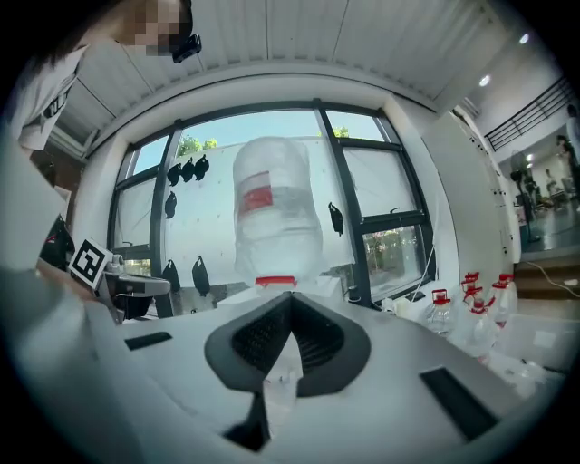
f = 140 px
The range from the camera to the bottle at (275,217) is 316 mm.
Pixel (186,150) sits 1213 mm from the camera.
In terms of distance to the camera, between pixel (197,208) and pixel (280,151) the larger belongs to pixel (197,208).
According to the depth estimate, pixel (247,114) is 1326 mm from the camera.
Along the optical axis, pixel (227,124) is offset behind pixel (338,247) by 247 mm.
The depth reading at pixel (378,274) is 1052 mm.
